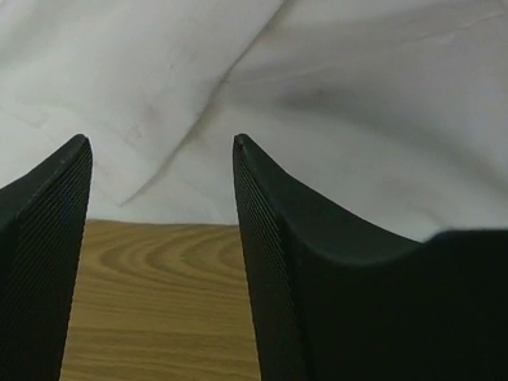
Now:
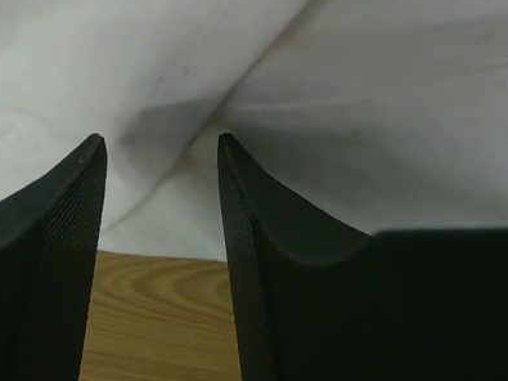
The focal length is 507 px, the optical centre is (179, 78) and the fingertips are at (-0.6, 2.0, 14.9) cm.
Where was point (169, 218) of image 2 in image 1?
[179, 187]
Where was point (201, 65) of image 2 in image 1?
[204, 53]
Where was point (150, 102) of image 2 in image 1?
[164, 86]
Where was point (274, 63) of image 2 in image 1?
[261, 47]
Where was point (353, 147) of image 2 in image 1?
[322, 107]
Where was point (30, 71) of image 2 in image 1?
[66, 67]
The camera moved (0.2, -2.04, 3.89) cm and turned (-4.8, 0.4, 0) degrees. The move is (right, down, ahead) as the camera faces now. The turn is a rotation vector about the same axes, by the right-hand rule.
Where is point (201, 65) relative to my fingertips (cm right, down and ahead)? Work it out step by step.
Match in image 1: (204, 53)
Lens distortion: small
Without the rotation = (204, 53) rotated by (4.8, -0.4, 0) degrees = (201, 10)
Shift in y = 10 - 65 = -55 px
Pixels from centre = 10 - 78 = -68 px
Depth = (focal length × move down - pixels from centre × move ahead) / shift = (507 × (-2.04) - (-68) × 3.89) / (-55) = (-1034.28 - (-264.52)) / (-55) = -769.76 / (-55) = 14.0 cm
Right of the camera = (x - centre x) × depth / focal length = (201 - 179) × 14.0 / 507 = 0.6 cm
Down from the camera = (y - centre y) × depth / focal length = (65 - 78) × 14.0 / 507 = -0.4 cm
From the fingertips = (right, down, depth) - fingertips = (0.6, -0.4, 14.0) - (-0.6, 2.0, 14.9) = (1.2, -2.4, -0.9) cm
Would closing now pinch that exact spot? no
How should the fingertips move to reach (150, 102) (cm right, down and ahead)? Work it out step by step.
Match in image 1: (164, 86)
Lens distortion: small
Without the rotation = (164, 86) rotated by (4.8, -0.4, 0) degrees = (160, 43)
Shift in y = 43 - 102 = -59 px
Pixels from centre = 43 - 78 = -35 px
Depth = (focal length × move down - pixels from centre × move ahead) / shift = (507 × (-2.04) - (-35) × 3.89) / (-59) = (-1034.28 - (-136.15)) / (-59) = -898.13 / (-59) = 15.2 cm
Right of the camera = (x - centre x) × depth / focal length = (150 - 179) × 15.2 / 507 = -0.9 cm
Down from the camera = (y - centre y) × depth / focal length = (102 - 78) × 15.2 / 507 = 0.7 cm
From the fingertips = (right, down, depth) - fingertips = (-0.9, 0.7, 15.2) - (-0.6, 2.0, 14.9) = (-0.3, -1.3, 0.3) cm
Would closing now pinch that exact spot? maybe
